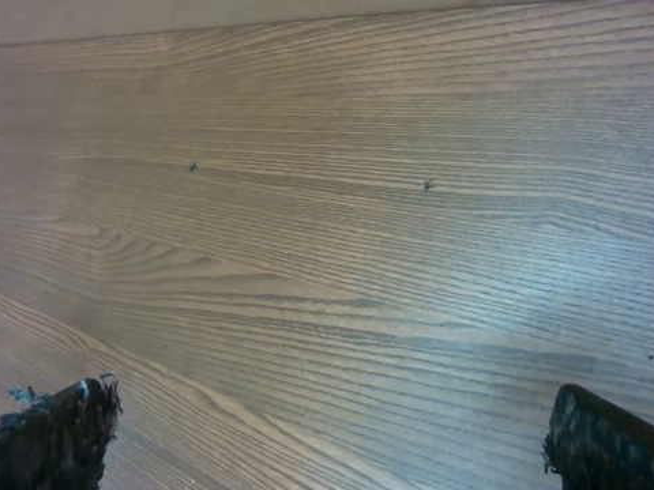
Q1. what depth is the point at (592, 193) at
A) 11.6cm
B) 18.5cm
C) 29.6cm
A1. C) 29.6cm

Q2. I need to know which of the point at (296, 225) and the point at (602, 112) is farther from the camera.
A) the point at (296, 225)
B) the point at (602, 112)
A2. A) the point at (296, 225)

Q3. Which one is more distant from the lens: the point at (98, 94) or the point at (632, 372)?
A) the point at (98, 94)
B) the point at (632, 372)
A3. A) the point at (98, 94)

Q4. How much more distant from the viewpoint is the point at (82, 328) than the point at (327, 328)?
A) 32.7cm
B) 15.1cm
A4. B) 15.1cm

